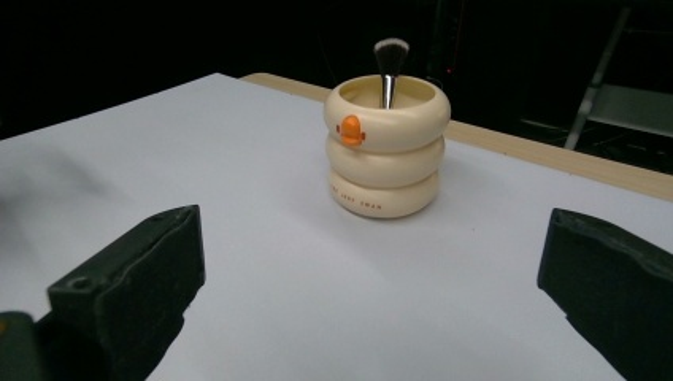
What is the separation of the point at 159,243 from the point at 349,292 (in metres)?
0.185

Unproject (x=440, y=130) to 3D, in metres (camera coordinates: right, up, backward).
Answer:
(0.080, 0.045, -0.264)

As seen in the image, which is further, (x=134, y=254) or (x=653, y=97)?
(x=653, y=97)

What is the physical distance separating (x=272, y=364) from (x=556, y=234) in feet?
0.576

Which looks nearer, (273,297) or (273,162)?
(273,297)

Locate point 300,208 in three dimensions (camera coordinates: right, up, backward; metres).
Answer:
(-0.032, -0.017, -0.316)

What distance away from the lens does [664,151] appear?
4.987 ft

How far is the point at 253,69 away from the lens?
3.922 feet

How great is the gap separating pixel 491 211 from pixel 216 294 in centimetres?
23.3

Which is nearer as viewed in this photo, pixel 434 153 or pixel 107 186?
pixel 434 153

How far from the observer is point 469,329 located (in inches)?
8.30

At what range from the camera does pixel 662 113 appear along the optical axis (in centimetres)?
126.8

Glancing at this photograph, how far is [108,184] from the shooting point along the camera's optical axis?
36.6cm

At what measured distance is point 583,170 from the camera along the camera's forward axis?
0.384 m

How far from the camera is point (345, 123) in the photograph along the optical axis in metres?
0.254

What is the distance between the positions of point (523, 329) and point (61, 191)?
43.9 centimetres

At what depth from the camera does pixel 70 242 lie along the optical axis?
29.7 cm
